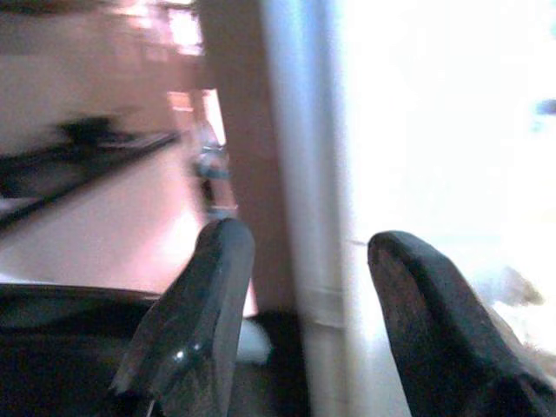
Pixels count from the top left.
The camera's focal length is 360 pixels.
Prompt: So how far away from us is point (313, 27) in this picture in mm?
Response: Around 243 millimetres.

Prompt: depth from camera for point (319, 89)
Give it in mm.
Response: 258 millimetres or so.

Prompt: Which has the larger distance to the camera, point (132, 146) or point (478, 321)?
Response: I think point (132, 146).

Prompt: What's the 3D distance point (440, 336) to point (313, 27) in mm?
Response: Straight line: 234 millimetres.

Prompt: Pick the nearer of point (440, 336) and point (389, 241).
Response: Point (440, 336).

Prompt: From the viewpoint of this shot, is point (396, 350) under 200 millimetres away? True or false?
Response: True

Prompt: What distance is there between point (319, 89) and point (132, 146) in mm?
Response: I get 821 millimetres.

